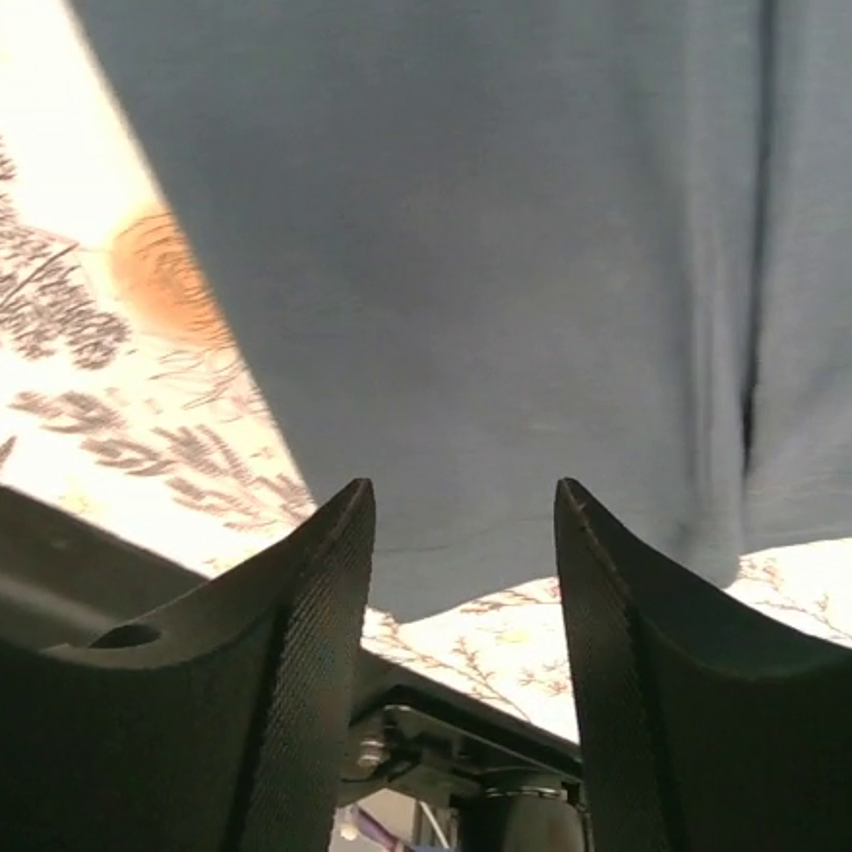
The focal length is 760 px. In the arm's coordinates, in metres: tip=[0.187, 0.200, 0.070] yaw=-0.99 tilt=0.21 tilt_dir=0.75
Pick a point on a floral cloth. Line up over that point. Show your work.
Floral cloth: at (39, 337)
Going straight down, the gripper lands at: (473, 328)
Error right in the image: about -0.115 m
Error up in the image: about -0.004 m
Image right, in the arm's axes = (cos(yaw), sin(yaw)) = (cos(-0.99), sin(-0.99)) = (0.549, -0.836)
Image up, in the arm's axes = (-sin(yaw), cos(yaw)) = (0.836, 0.549)
Move = error right * image right + error up * image up = -0.115 * (0.549, -0.836) + (-0.004) * (0.836, 0.549) = (-0.066, 0.094) m
Target = tip + move = (0.187, 0.200) + (-0.066, 0.094) = (0.121, 0.294) m
Distance to move = sqrt((-0.066)^2 + 0.094^2) = 0.115 m
Lined up already (within 0.02 m)? 0.115 >= 0.02, so no
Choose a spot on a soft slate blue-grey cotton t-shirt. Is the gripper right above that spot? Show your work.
Soft slate blue-grey cotton t-shirt: at (690, 217)
Going straight down, the gripper lands at: (473, 328)
Error right in the image: about 0.050 m
Error up in the image: about 0.032 m
Image right, in the arm's axes = (cos(yaw), sin(yaw)) = (cos(-0.99), sin(-0.99)) = (0.549, -0.836)
Image up, in the arm's axes = (-sin(yaw), cos(yaw)) = (0.836, 0.549)
Move = error right * image right + error up * image up = 0.050 * (0.549, -0.836) + 0.032 * (0.836, 0.549) = (0.054, -0.024) m
Target = tip + move = (0.187, 0.200) + (0.054, -0.024) = (0.241, 0.176) m
Distance to move = sqrt(0.054^2 + (-0.024)^2) = 0.059 m
Lined up (within 0.02 m)? 0.059 >= 0.02, so no
